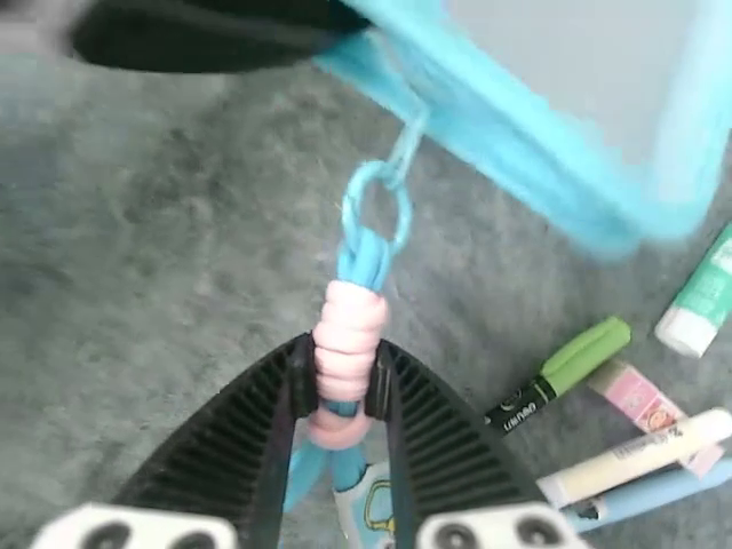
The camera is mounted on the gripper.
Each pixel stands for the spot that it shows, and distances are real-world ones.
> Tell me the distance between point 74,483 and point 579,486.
19.1 cm
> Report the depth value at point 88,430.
19.4 cm
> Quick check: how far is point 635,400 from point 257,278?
15.5 cm
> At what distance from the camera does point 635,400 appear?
20.6 cm
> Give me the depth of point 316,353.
12.8 cm
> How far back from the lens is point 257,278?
19.7 cm
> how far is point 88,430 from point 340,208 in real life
12.5 cm
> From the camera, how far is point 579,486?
20.1 cm
